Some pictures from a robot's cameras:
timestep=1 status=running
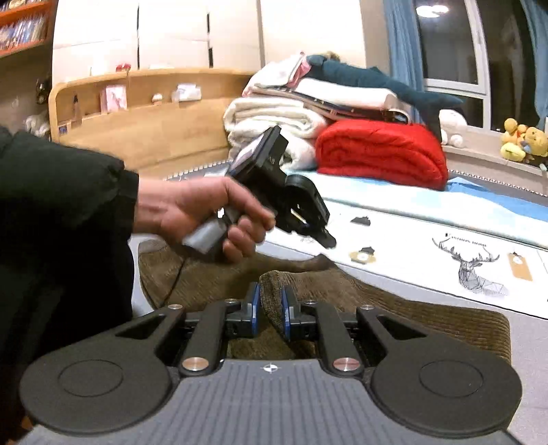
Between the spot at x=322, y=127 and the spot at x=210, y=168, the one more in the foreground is the spot at x=322, y=127.
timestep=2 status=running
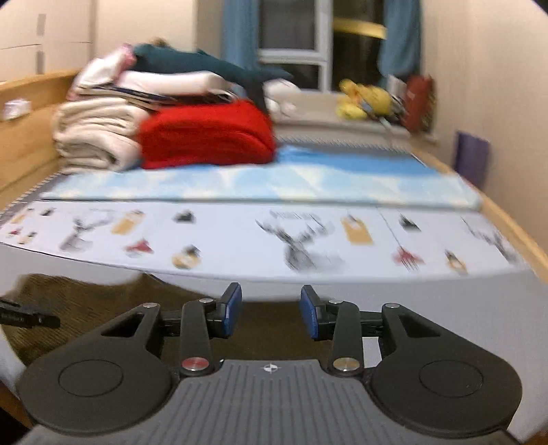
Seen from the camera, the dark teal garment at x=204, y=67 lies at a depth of 985 millimetres.
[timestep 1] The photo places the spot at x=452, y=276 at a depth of 408 millimetres.
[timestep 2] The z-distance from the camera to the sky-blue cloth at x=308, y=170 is 974 millimetres.
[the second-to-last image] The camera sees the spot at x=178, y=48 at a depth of 1167 millimetres.
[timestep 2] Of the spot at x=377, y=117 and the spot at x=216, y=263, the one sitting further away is the spot at x=377, y=117.
